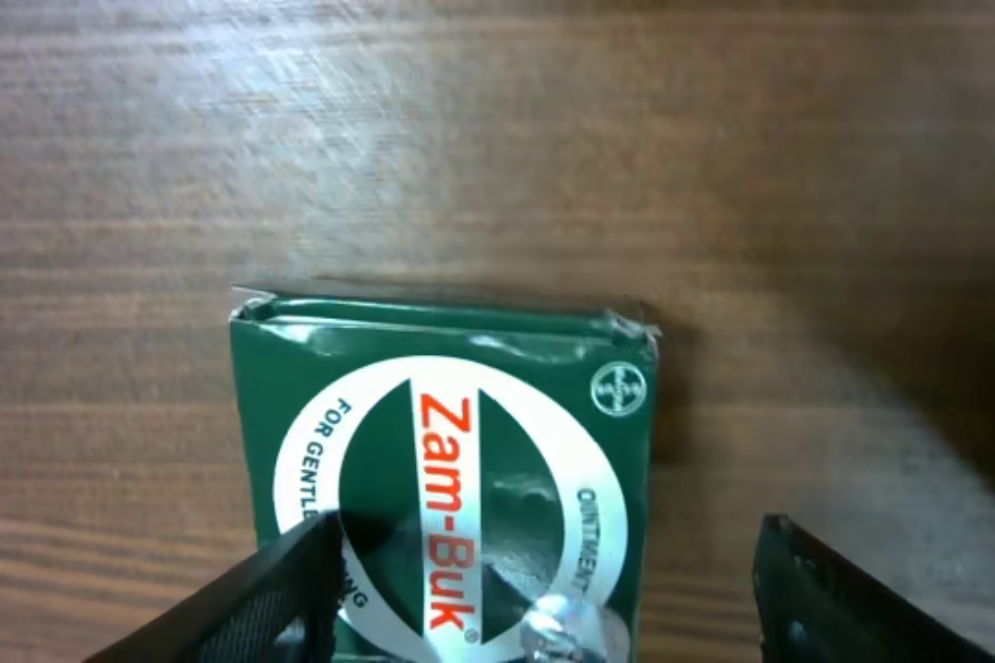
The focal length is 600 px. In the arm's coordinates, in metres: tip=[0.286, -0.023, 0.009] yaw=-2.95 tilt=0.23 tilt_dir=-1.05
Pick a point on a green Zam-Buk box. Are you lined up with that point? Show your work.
Green Zam-Buk box: pixel (446, 459)
Where the gripper would land: (547, 543)
Gap right in the picture ≈ -0.015 m
Gap up in the picture ≈ 0.014 m
Picture right, in the arm's axes = (cos(yaw), sin(yaw)) = (cos(-2.95), sin(-2.95)) = (-0.982, -0.190)
Picture up, in the arm's axes = (-sin(yaw), cos(yaw)) = (0.190, -0.982)
Move = gap right × picture right + gap up × picture up = -0.015 × (-0.982, -0.190) + 0.014 × (0.190, -0.982) = (0.017, -0.011) m
Target = tip + move = (0.286, -0.023) + (0.017, -0.011) = (0.303, -0.034) m
Length of the move = √(0.017² + (-0.011)²) = 0.02025 m
Lined up (within 0.02 m)? 0.02025 ≥ 0.02, so no
